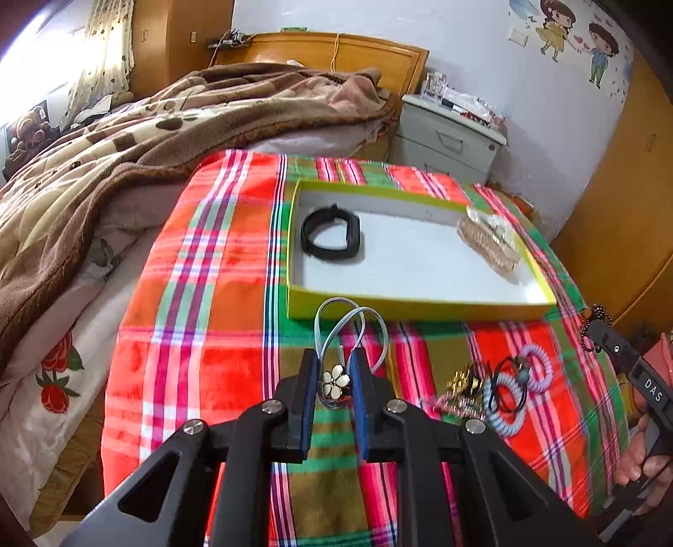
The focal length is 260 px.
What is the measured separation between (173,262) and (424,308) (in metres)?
0.210

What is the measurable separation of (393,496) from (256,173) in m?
0.353

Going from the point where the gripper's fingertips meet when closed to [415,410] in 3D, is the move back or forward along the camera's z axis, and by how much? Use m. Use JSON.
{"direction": "back", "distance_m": 0.056}

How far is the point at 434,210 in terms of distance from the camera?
0.285 meters

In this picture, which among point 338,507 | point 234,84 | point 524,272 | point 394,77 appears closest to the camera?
point 338,507

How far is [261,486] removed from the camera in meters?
0.045

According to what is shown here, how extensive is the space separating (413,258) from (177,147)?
42.8 cm

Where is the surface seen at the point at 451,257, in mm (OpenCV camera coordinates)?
(127, -35, 257)

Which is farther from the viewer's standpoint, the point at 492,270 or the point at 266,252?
the point at 492,270

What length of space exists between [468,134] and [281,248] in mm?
853

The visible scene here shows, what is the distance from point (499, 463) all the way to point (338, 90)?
3.438 feet

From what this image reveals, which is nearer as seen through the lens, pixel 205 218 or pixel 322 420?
pixel 322 420

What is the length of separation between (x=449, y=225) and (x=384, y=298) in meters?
0.194

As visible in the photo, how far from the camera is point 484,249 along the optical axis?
26.2 centimetres

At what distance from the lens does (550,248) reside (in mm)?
335

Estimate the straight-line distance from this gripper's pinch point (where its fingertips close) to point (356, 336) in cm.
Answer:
5.4

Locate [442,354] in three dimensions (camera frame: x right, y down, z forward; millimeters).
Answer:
(84, 50, 182)

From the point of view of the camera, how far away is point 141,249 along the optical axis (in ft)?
1.076

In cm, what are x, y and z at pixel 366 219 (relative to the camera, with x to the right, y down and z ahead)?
(3.7, -7.6, 27.2)

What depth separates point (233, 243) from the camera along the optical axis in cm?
22.0

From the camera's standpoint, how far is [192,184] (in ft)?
0.917

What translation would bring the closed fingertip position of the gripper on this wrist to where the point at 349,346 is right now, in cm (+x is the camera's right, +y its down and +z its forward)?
(1.2, 0.4, 4.5)

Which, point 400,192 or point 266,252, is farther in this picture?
point 400,192

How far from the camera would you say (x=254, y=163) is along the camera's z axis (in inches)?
12.27

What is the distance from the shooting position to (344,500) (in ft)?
0.368

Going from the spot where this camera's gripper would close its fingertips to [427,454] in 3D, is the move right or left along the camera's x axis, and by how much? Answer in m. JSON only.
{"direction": "right", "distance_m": 0.025}

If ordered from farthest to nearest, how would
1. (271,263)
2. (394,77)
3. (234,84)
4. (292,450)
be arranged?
(394,77), (234,84), (271,263), (292,450)
